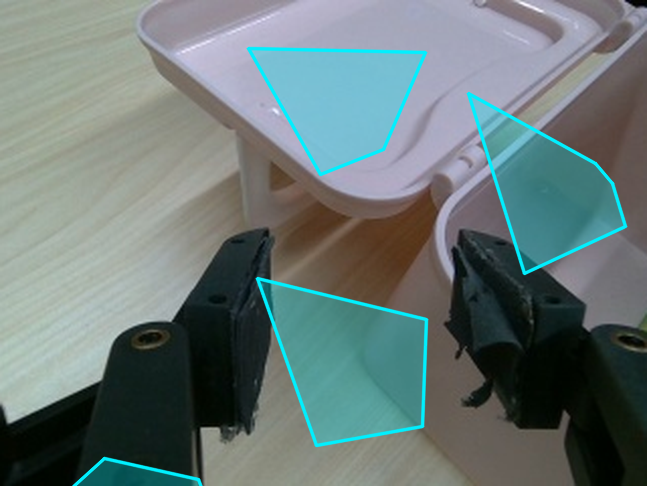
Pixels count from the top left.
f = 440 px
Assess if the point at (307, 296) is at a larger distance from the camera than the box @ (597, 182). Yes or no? No.
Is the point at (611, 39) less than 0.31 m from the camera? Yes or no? Yes.
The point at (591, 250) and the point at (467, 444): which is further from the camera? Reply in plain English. The point at (591, 250) is the farther one.
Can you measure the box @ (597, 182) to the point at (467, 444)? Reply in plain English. The distance is about 0.206 m.
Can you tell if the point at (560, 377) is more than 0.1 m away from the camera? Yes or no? No.
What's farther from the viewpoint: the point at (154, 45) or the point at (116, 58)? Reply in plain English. The point at (116, 58) sits farther back.
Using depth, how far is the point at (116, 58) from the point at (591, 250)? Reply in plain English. Roughly 0.367 m.
